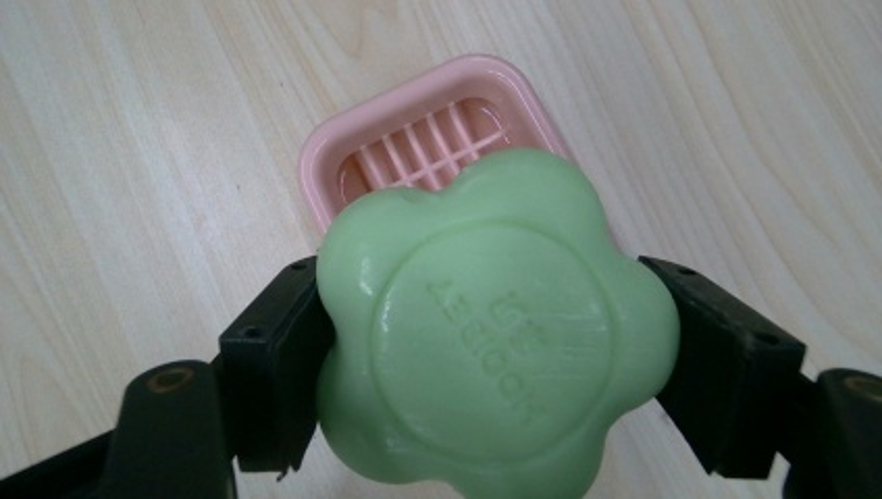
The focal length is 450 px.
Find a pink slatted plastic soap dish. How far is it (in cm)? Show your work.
Pixel: (417, 142)
Edge pixels: (299, 176), (537, 100)
Apparent size = √((537 − 299)² + (176 − 100)²) = 250 px
Physical size ≈ 8.1 cm
Distance from the camera = focal length × physical size / apparent size = 450 × 8.1 / 250 = 14.6 cm
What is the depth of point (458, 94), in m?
0.15
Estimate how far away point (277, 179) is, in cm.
17.7
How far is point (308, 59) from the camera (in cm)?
18.0
